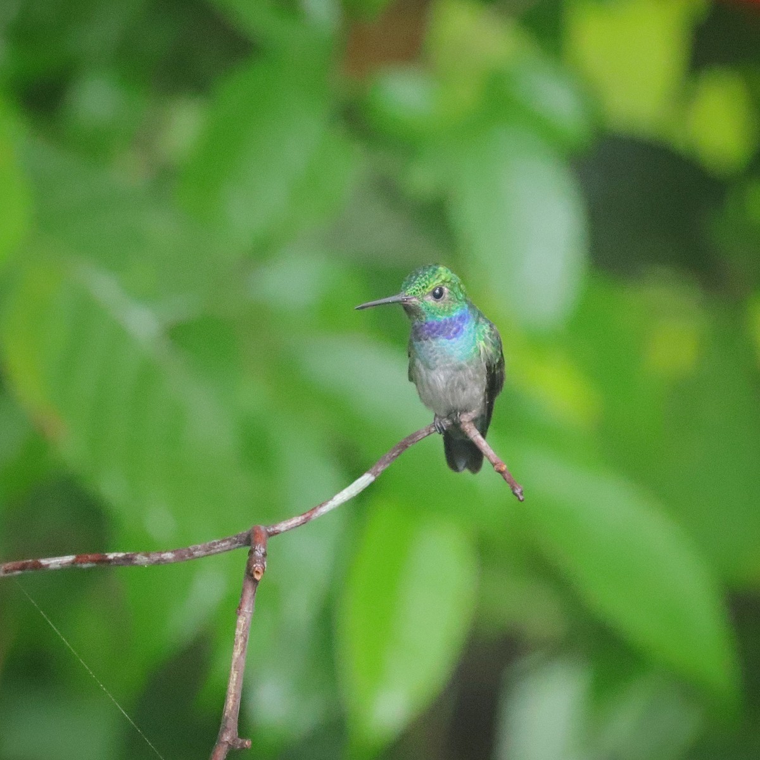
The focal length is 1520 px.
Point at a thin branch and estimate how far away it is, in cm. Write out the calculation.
Location: (353, 486)
Opposite edges: (270, 536), (446, 422)
Apparent size = sqrt((446 - 270)^2 + (536 - 422)^2) = 210 px
Physical size ≈ 5.9 cm
Distance from the camera = focal length * physical size / apparent size = 1520 * 5.9 / 210 = 42.7 cm
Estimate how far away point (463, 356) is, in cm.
53.3
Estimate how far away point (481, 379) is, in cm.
54.2
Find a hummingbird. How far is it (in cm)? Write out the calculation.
Location: (449, 358)
Opposite edges: (427, 265), (479, 468)
Apparent size = sqrt((479 - 427)^2 + (468 - 265)^2) = 210 px
Physical size ≈ 7.2 cm
Distance from the camera = focal length * physical size / apparent size = 1520 * 7.2 / 210 = 52.1 cm
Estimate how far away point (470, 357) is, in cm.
53.6
